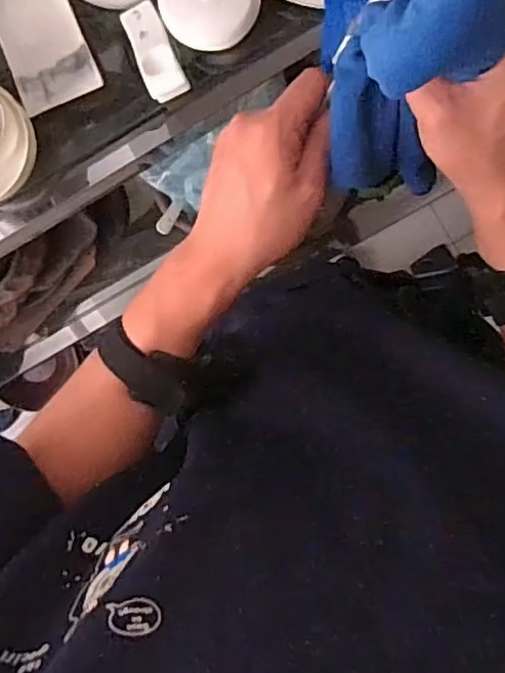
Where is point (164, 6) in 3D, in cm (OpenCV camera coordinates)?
(-7.8, -29.0, 49.6)

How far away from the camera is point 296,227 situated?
0.348m

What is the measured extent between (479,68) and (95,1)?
0.401 metres

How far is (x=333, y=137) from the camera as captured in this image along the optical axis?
337 mm

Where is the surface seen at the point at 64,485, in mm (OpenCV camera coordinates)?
(-109, 85, 361)

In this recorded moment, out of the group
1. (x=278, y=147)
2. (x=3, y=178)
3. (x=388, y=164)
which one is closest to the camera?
(x=278, y=147)

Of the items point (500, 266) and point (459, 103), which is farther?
point (500, 266)

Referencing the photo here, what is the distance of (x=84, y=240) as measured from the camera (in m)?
0.840

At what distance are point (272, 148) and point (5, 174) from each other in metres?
0.317

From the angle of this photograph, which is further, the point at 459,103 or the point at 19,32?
the point at 19,32

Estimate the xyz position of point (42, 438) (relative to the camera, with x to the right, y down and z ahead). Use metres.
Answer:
(-0.128, 0.061, 0.377)

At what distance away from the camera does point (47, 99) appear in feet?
1.805

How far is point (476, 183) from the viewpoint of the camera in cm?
33.2

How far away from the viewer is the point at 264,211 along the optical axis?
337mm

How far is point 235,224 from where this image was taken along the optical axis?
13.62 inches

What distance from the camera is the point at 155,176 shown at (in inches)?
25.88

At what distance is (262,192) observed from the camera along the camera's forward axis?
33.4cm

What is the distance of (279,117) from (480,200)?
0.426 ft

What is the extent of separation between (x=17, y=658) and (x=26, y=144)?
44.6 centimetres

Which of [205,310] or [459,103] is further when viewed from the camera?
[205,310]

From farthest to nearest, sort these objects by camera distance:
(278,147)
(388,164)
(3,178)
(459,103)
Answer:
1. (3,178)
2. (388,164)
3. (278,147)
4. (459,103)

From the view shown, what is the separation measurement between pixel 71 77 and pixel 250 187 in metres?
0.317
